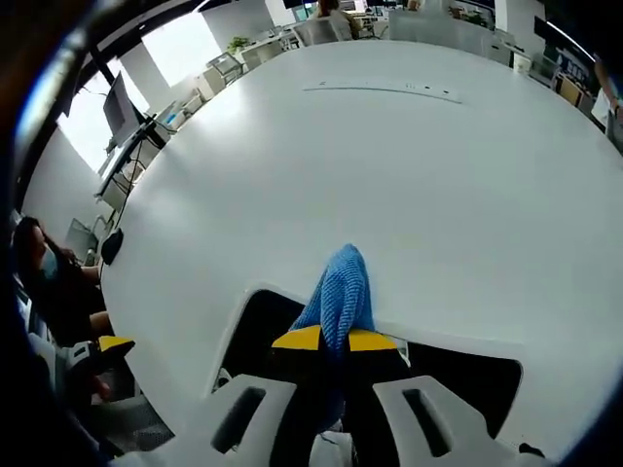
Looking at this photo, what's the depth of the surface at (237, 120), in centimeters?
33.9 centimeters.
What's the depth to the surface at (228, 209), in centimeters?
21.5 centimeters.
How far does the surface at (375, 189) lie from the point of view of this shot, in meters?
0.177 meters.
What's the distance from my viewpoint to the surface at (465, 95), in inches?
9.1 inches.
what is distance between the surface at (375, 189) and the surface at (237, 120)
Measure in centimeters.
33.3 centimeters.
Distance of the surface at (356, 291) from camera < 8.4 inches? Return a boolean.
True
